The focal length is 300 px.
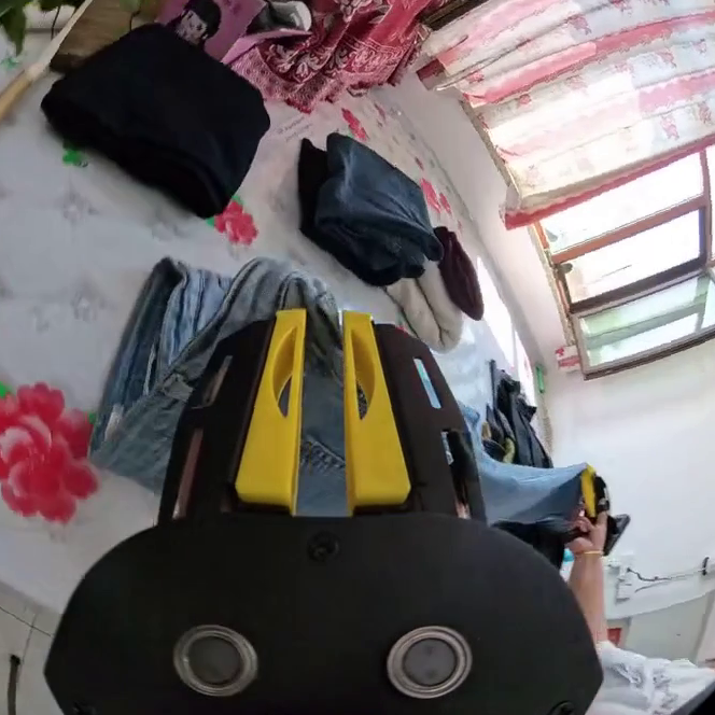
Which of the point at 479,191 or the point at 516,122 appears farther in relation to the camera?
the point at 479,191

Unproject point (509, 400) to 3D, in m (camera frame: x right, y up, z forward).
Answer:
(0.631, -0.188, 1.180)

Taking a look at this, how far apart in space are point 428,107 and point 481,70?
1.077ft

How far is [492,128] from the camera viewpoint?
1174mm

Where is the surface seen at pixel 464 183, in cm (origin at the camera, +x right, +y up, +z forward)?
(60.8, 92.0, 142.0)

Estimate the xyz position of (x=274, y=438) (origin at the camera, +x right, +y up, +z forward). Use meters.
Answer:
(-0.021, -0.021, 0.074)

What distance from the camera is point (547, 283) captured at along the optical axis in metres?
1.802

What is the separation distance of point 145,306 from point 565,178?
1.900 meters

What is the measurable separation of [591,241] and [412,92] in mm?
1588

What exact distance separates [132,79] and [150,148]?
13.0 cm

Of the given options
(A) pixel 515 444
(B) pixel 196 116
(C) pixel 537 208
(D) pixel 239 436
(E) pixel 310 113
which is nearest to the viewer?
(D) pixel 239 436

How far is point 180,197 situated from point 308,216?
0.251 m

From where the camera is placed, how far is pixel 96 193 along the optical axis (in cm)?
22.3

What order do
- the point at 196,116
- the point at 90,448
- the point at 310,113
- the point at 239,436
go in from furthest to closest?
the point at 310,113
the point at 196,116
the point at 90,448
the point at 239,436

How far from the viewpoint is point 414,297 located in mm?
688

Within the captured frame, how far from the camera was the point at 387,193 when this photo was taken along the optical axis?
534 mm

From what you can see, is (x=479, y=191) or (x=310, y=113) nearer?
(x=310, y=113)

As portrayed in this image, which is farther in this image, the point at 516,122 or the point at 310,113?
the point at 516,122

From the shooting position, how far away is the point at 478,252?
157.0 centimetres

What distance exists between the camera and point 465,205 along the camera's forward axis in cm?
153.2

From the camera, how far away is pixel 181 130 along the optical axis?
25.2 centimetres

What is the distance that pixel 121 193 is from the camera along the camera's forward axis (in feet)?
0.811

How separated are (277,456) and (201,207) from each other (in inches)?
13.73
